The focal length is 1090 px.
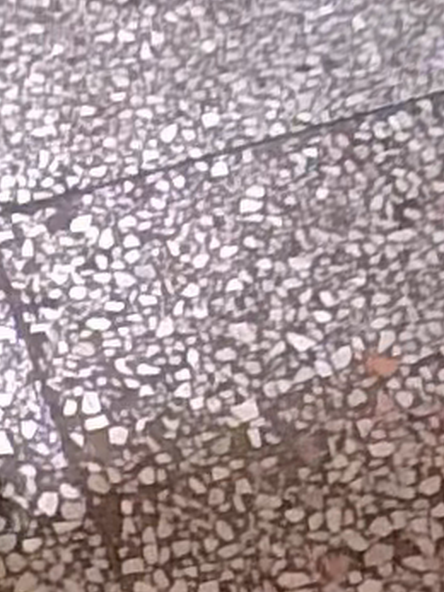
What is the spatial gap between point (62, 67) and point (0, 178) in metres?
0.15

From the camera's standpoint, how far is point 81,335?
80.5 cm

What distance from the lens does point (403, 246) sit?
885mm

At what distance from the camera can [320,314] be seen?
2.727 ft

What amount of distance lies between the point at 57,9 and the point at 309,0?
237mm

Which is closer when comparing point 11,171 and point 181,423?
point 181,423

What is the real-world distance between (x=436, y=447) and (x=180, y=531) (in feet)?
0.62

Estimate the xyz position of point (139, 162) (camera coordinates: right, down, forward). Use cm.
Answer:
(-7.0, -10.9, 93.2)

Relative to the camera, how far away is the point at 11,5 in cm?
106.3

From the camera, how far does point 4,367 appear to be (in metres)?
0.78

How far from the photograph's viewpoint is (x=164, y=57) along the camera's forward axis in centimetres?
102.6

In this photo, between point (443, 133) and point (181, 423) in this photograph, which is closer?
point (181, 423)

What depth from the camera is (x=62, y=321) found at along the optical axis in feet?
2.67

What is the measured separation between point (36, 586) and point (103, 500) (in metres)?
0.07

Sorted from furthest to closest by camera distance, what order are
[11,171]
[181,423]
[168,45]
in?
1. [168,45]
2. [11,171]
3. [181,423]

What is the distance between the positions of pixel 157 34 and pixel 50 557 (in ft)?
1.78

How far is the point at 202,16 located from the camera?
1.07 metres

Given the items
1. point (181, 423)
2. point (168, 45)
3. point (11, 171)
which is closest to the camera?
point (181, 423)

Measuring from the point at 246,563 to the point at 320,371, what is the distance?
166mm

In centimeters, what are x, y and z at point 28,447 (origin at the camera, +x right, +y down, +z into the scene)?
(-13.3, 10.3, 73.7)

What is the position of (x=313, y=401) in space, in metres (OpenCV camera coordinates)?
(0.064, 0.075, 0.777)

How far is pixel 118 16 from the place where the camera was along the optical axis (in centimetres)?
106.5

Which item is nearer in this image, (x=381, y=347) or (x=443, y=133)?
(x=381, y=347)
